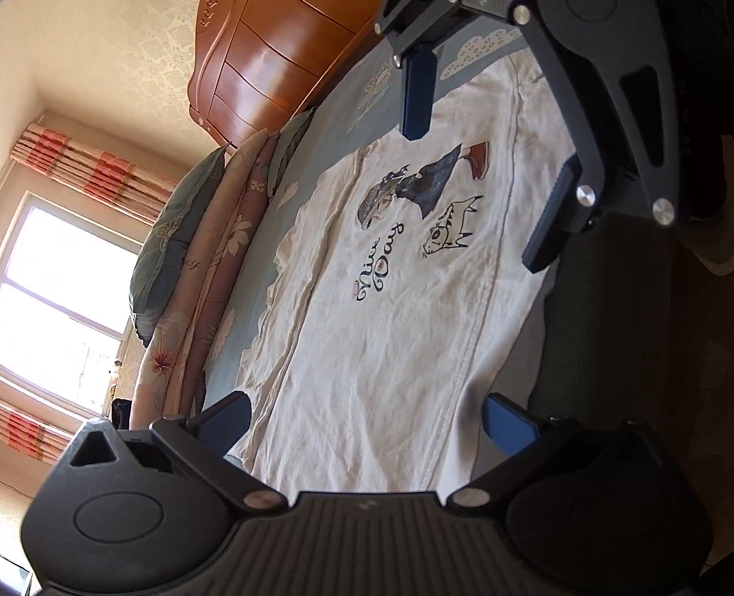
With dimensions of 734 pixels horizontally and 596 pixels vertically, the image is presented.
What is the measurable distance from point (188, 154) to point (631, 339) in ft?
8.95

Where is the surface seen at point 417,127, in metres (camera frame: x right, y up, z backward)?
(0.028, 0.096, -0.181)

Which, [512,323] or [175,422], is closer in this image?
[175,422]

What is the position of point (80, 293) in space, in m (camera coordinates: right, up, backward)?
(-2.168, 0.063, -2.039)

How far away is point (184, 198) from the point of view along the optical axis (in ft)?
3.48

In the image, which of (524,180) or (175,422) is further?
(524,180)

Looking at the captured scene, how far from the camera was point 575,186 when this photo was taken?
0.09m

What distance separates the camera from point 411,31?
0.13 m

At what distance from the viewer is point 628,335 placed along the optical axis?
11.9cm

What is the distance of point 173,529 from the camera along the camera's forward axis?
4.3cm

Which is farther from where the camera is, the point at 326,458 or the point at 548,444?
the point at 326,458

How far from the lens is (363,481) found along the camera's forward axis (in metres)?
0.21

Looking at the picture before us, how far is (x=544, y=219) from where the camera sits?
11.2 cm

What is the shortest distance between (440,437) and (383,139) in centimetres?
38.4

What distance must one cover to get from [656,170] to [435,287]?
178 millimetres

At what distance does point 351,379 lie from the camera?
278 mm

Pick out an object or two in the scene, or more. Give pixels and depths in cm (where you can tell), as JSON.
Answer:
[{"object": "blue bedsheet", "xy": [257, 286]}, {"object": "wooden headboard", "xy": [276, 62], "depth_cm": 105.0}, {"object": "white T-shirt", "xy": [395, 324], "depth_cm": 25.9}]

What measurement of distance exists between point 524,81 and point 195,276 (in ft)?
3.42
